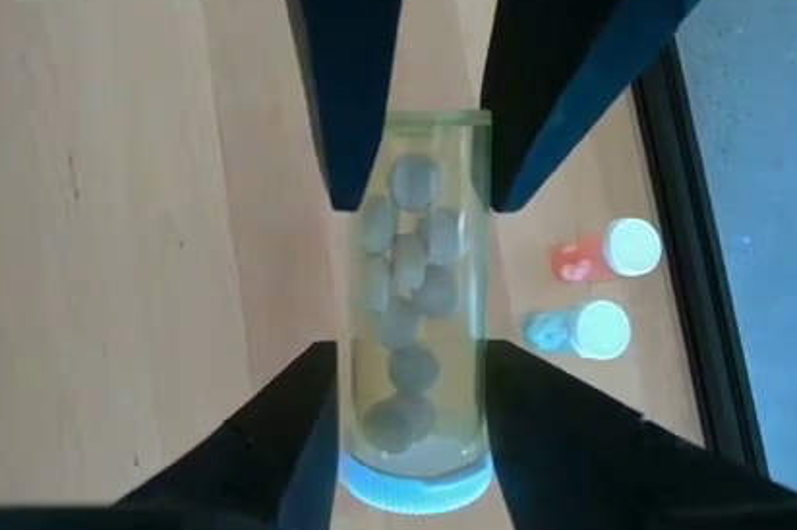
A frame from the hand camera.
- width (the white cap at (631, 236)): 0.028 m.
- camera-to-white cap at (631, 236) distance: 0.294 m.
